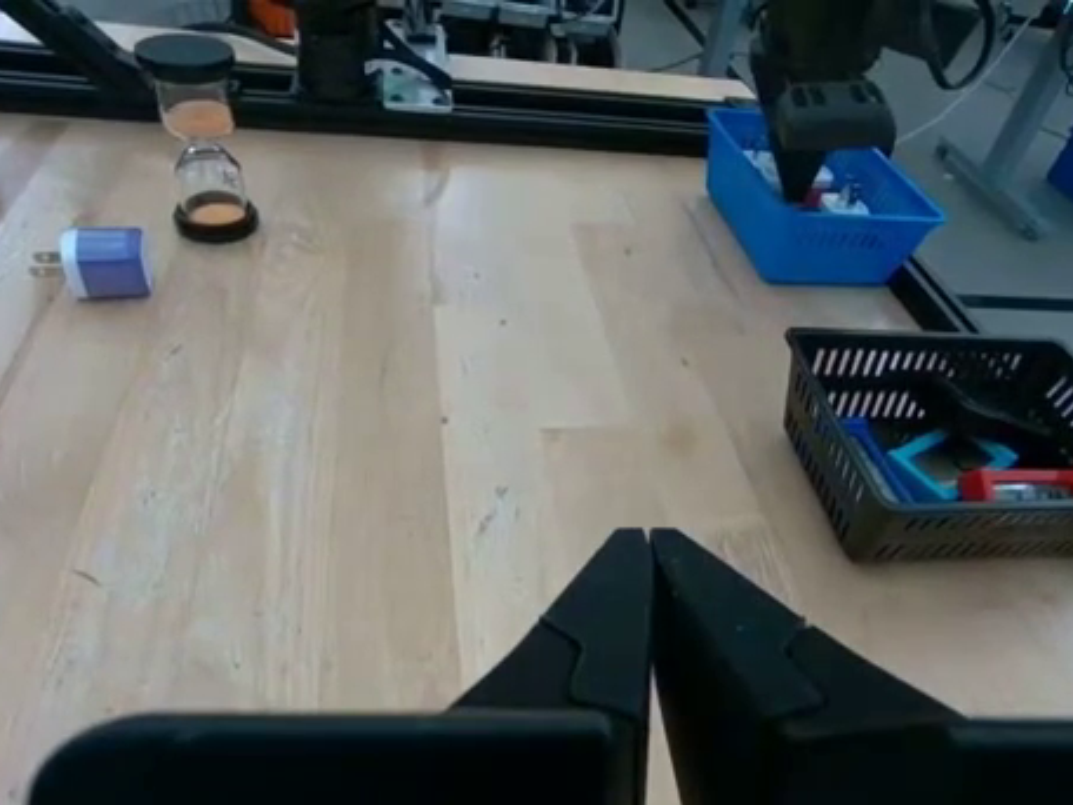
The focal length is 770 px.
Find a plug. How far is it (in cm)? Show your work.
Location: (100, 260)
Endpoints: (91, 229), (91, 297)
Span in the image = 297 - 229 = 68 px
True span ~ 3.3 cm
Distance = focal length * true span / span in the image = 770 * 3.3 / 68 = 37.4 cm
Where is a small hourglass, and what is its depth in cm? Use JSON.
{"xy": [187, 60], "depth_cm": 37.4}
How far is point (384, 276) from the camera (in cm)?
43.5
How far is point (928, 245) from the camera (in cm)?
239.6
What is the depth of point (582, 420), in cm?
37.2
